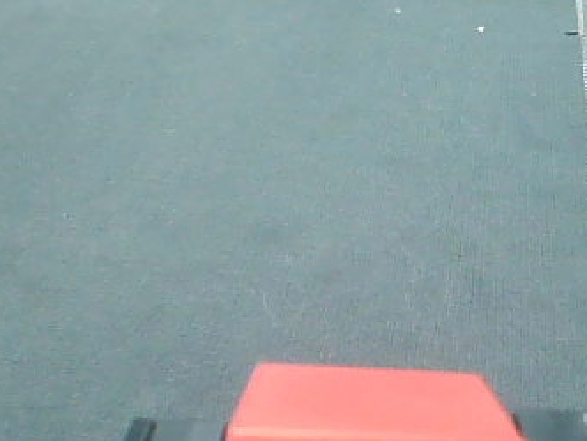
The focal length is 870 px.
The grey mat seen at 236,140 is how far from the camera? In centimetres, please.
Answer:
68.5 centimetres
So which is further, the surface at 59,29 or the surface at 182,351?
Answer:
The surface at 59,29
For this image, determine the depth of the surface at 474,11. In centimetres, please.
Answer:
88.0 centimetres
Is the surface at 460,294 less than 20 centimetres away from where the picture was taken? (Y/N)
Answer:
N
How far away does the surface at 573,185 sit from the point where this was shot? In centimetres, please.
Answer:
61.2 centimetres
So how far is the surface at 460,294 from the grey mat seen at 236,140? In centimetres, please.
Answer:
24.5 centimetres
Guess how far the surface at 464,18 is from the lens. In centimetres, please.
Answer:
86.9 centimetres
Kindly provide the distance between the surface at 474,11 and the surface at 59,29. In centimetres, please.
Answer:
40.9 centimetres
